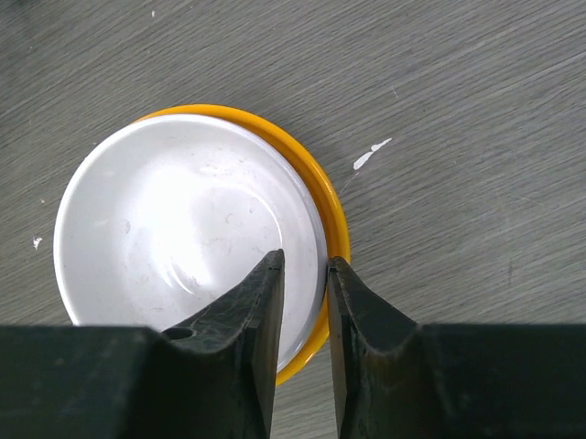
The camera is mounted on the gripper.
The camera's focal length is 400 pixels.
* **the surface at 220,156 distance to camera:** 165 mm
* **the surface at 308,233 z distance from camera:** 150 mm
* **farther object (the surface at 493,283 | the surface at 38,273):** the surface at 38,273
